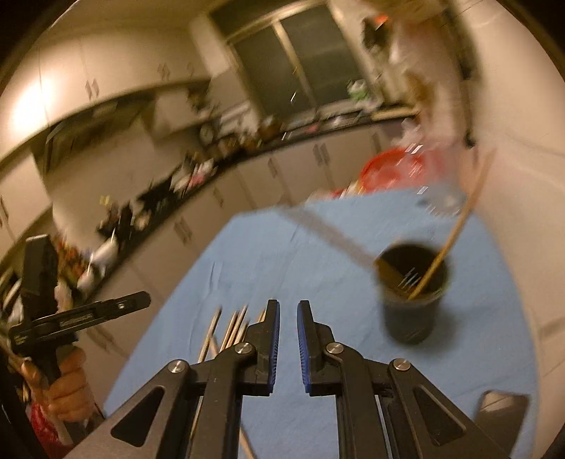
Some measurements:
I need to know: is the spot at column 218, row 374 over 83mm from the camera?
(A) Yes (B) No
B
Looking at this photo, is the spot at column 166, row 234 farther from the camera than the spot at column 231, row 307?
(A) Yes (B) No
A
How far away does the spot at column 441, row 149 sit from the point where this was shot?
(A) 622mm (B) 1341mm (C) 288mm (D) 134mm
C
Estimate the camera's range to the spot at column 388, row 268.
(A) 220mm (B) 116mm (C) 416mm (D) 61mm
A
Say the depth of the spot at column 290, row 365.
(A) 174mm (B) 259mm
B
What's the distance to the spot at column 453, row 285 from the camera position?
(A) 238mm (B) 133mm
A
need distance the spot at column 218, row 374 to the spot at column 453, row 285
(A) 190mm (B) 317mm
B
